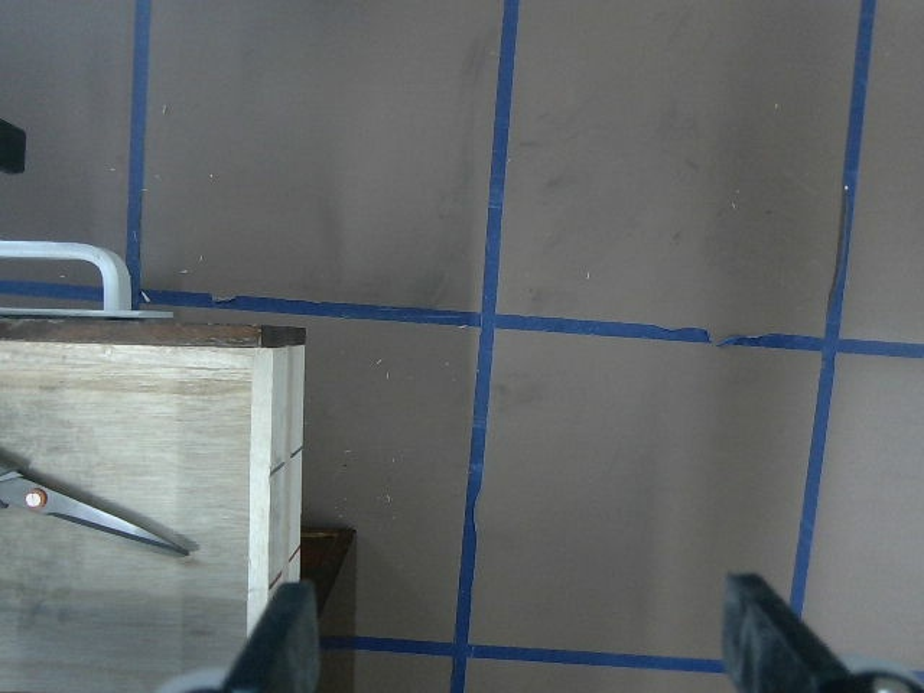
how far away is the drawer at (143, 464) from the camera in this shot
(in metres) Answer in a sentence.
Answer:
The drawer at (143, 464) is at a depth of 0.350 metres.
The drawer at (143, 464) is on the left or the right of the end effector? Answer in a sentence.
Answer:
From the hand's current position, the drawer at (143, 464) is to the left.
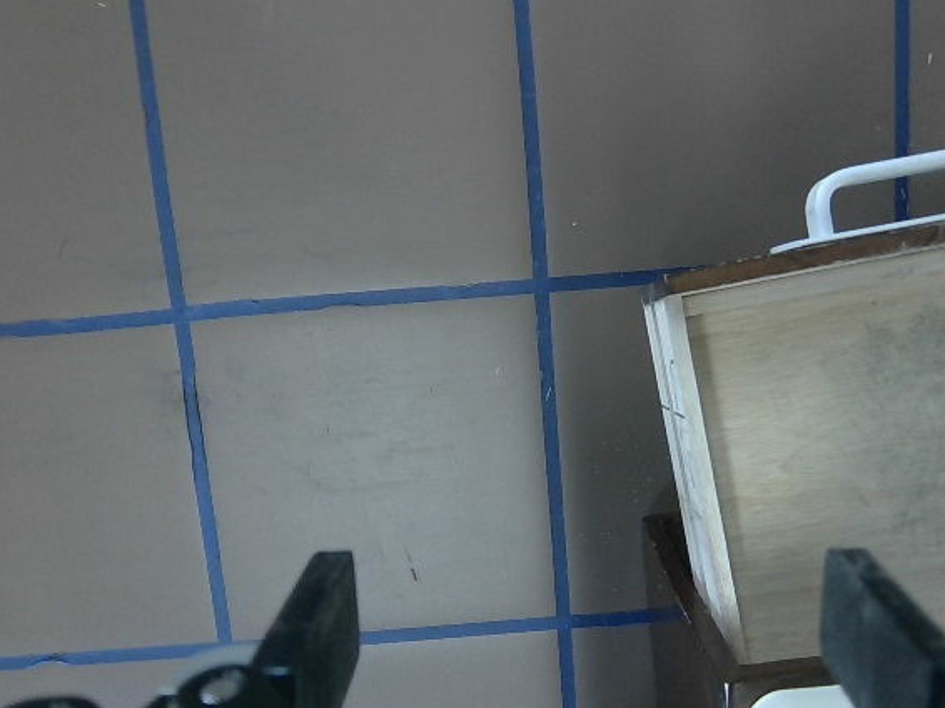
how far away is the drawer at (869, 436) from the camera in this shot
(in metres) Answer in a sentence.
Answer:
The drawer at (869, 436) is at a depth of 0.409 metres.
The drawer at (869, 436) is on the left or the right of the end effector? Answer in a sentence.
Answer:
From the hand's current position, the drawer at (869, 436) is to the right.
